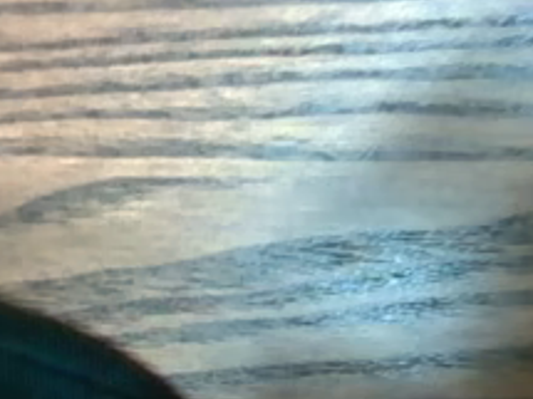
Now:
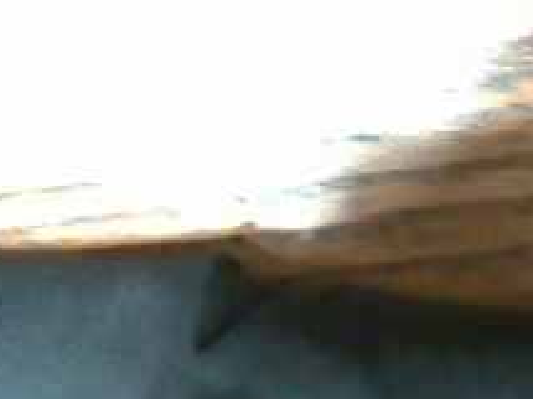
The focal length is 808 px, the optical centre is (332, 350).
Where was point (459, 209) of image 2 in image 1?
out of view
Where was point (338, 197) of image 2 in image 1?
[259, 385]
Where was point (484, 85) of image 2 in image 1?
[429, 271]
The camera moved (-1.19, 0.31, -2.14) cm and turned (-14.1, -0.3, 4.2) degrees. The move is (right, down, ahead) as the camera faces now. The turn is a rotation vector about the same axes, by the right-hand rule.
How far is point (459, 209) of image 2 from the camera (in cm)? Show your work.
In image 1: out of view, so can't triangulate
Depth by eye ≈ 13.7 cm
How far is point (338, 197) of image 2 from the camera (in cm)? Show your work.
In image 1: (259, 385)
Lens distortion: small
Corrected for the turn = (259, 385) rotated by (14.1, 0.3, -4.2) degrees = (257, 189)
Shift in x = 257 - 338 = -81 px
Pixels from centre = 257 - 332 = -75 px
Depth = (focal length × move right - pixels from centre × move ahead) / shift = (808 × (-1.19) - (-75) × (-2.14)) / (-81) = (-961.52 - 160.5) / (-81) = -1122.02 / (-81) = 13.9 cm
